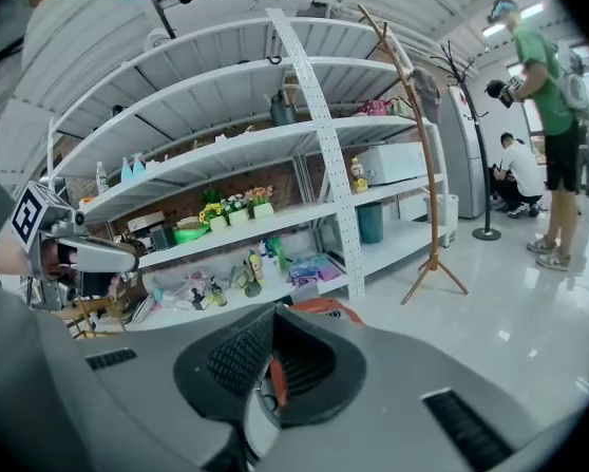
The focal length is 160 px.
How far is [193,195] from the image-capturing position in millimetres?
1208

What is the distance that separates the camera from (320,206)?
785 millimetres

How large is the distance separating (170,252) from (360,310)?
1.072 meters

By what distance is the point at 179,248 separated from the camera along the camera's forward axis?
2.216 feet

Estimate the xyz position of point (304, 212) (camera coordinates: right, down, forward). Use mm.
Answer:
(50, -113, 773)

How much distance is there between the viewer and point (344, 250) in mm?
859

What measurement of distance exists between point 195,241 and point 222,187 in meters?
0.700

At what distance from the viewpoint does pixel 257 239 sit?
4.620ft

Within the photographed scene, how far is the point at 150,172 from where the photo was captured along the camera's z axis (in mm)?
562

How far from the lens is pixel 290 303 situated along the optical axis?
19.15 inches

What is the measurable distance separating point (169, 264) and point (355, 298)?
162.6 cm

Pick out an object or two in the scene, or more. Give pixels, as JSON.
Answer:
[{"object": "red shell", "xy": [333, 309]}]

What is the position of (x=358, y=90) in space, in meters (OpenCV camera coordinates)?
(0.575, -1.224, 1.027)

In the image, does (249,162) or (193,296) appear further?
(249,162)

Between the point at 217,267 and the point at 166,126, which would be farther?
the point at 217,267

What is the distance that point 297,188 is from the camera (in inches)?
54.95

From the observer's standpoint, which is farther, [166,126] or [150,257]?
[166,126]

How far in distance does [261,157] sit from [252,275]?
0.836 meters
